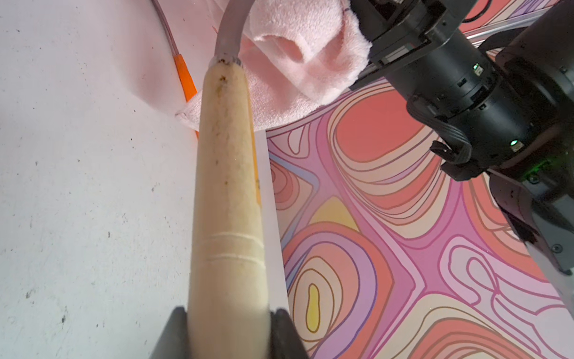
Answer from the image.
<question>For this image, determine the depth of pixel (x=166, y=57). Give it in centimeters.</question>
<answer>38.0</answer>
<question>Estimate depth: pixel (x=551, y=209). Give it in centimeters.</question>
<answer>27.3</answer>
<question>The pink fluffy rag at (x=298, y=16) from pixel (x=270, y=16), distance (centimeters)?</question>
<answer>1.9</answer>
<question>Tell me the distance from the camera to the pink fluffy rag at (x=298, y=16). Give it in centimeters.</question>
<answer>20.3</answer>
